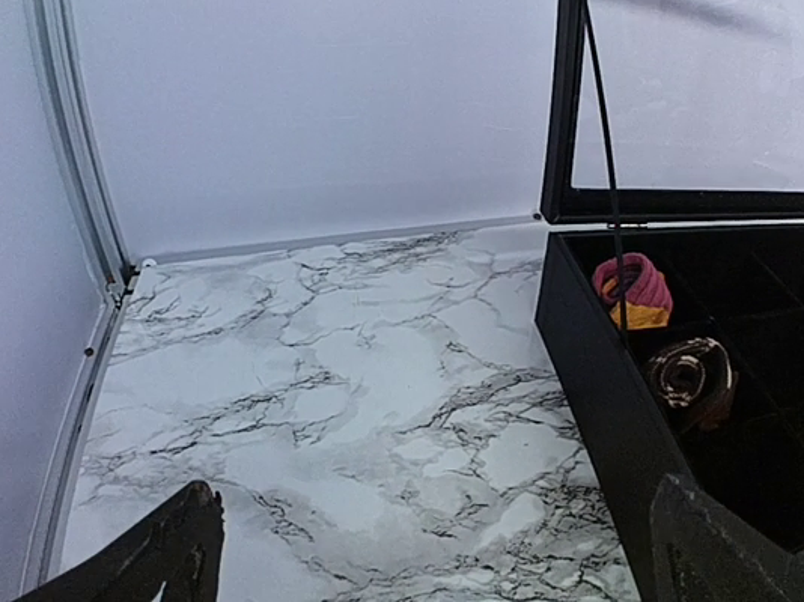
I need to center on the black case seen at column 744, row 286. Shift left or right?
Right
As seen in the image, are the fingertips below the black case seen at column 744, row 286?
Yes
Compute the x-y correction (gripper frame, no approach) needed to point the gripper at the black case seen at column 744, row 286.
Right: 229 millimeters, down: 73 millimeters
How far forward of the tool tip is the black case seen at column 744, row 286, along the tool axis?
About 225 millimeters
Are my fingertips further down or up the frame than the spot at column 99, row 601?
Up
